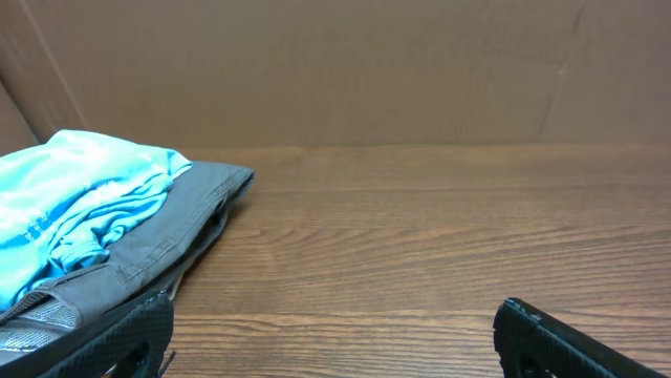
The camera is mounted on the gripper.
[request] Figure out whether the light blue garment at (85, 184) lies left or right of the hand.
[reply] Left, judging by the image.
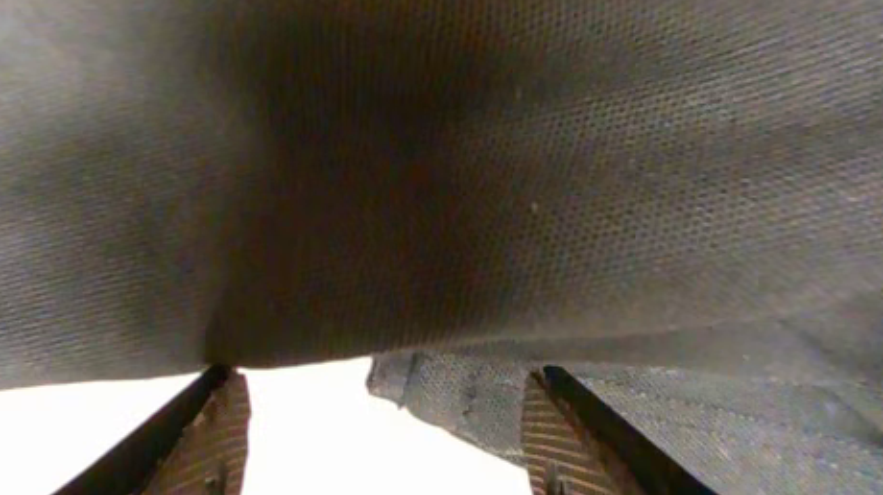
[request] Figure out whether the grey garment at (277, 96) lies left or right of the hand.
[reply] Left, judging by the image.
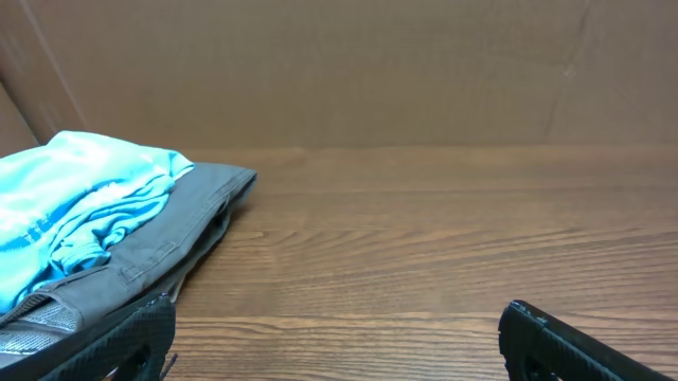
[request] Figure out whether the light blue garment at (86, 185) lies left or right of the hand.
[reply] Left, judging by the image.
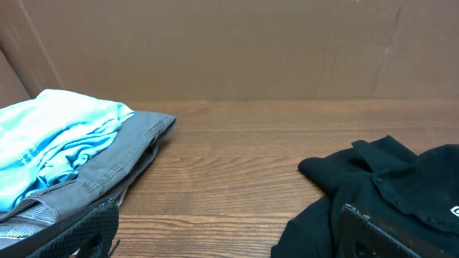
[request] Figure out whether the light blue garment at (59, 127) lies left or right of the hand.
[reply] Left, judging by the image.
